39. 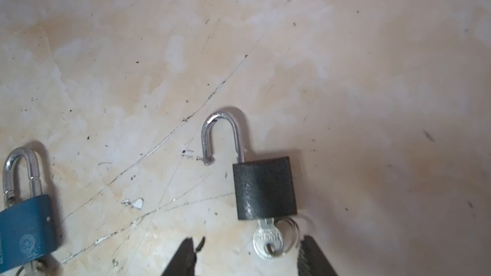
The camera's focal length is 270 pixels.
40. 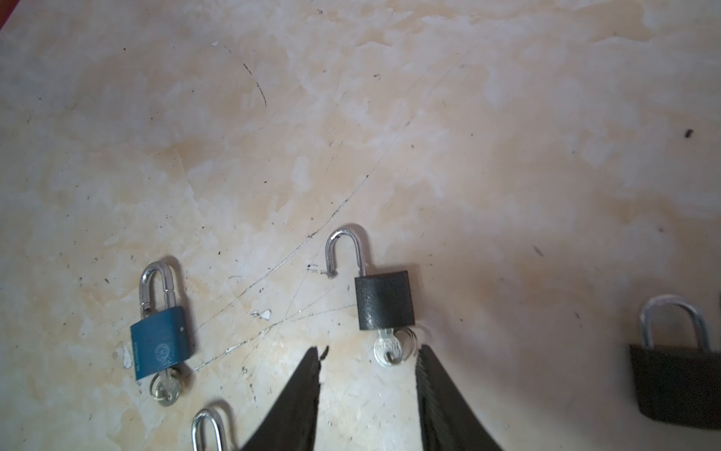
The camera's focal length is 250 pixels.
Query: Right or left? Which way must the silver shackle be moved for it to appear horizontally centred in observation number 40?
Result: right
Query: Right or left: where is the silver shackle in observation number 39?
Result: left
